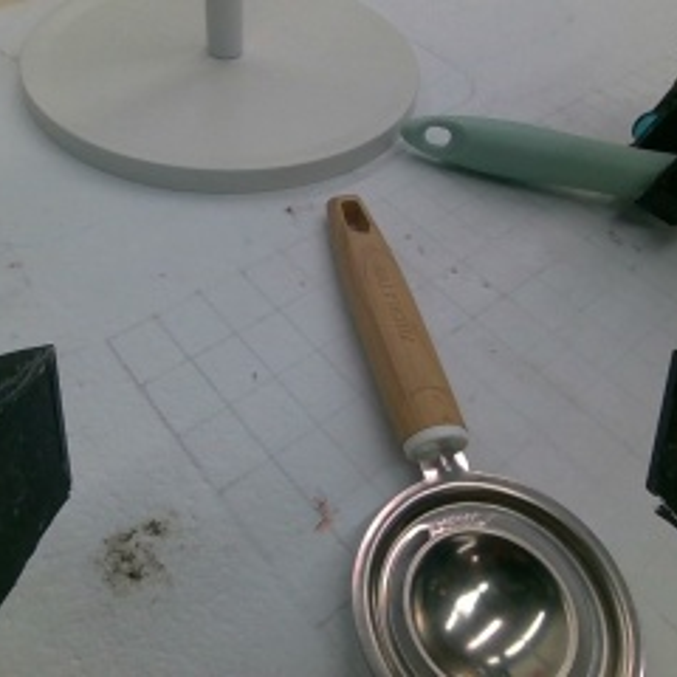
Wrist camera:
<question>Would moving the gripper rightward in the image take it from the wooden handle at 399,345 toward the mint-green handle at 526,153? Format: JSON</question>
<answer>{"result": "yes"}</answer>
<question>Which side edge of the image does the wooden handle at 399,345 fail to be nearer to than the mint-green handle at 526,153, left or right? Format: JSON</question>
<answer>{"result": "right"}</answer>
